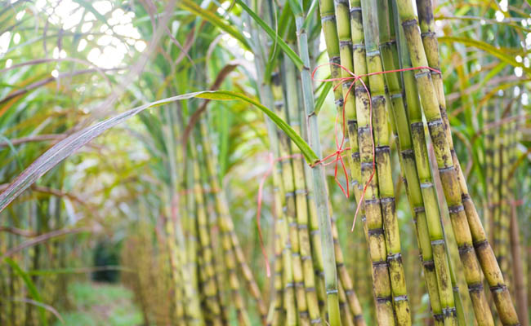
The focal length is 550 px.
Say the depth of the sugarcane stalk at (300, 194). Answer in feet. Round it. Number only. 6
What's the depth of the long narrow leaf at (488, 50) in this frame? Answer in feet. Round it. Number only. 5
